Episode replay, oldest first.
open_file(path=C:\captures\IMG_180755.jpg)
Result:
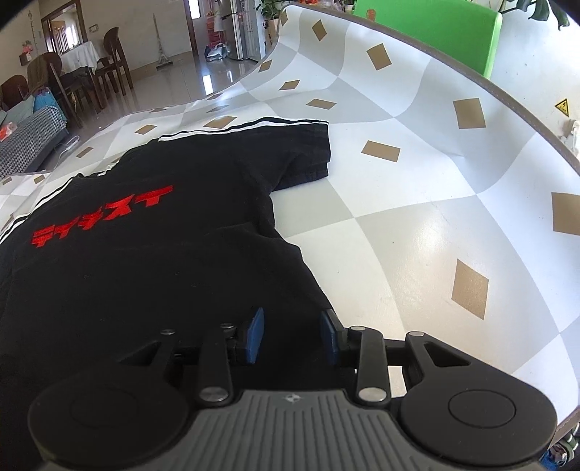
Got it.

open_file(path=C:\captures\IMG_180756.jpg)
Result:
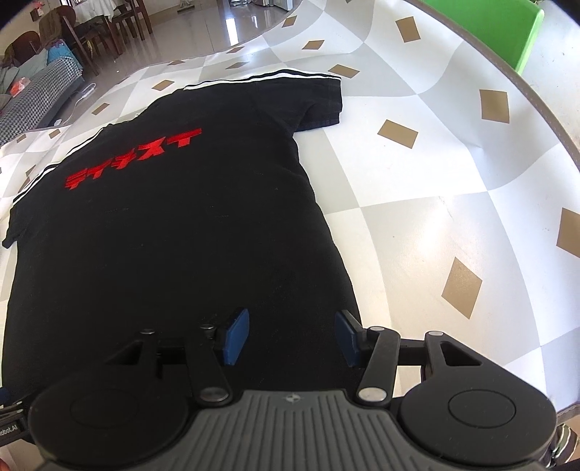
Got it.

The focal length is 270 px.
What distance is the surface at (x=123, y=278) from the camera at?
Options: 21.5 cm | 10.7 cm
21.5 cm
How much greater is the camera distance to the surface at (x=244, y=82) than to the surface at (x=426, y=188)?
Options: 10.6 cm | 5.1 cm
10.6 cm
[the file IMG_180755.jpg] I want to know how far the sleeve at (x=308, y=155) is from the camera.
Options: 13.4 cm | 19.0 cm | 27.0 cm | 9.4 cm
27.0 cm
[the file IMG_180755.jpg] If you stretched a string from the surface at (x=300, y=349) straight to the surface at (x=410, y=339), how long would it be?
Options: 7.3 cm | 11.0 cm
7.3 cm
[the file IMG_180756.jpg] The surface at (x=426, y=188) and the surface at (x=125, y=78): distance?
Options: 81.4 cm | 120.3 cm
81.4 cm
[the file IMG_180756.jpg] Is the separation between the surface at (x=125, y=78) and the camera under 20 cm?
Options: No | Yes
No
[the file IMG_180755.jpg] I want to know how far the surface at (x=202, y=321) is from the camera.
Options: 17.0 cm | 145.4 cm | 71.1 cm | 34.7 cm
17.0 cm
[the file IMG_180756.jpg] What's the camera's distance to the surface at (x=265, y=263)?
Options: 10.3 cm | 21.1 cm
21.1 cm
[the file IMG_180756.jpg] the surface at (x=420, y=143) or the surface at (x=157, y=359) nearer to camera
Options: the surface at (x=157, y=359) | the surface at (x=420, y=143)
the surface at (x=157, y=359)
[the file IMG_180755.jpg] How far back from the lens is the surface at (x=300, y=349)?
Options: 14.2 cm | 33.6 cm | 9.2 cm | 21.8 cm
14.2 cm
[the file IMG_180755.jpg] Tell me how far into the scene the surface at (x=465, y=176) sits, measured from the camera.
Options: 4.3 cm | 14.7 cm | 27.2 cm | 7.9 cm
27.2 cm
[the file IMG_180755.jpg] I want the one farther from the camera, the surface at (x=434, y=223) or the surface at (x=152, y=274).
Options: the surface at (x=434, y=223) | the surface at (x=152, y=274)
the surface at (x=434, y=223)
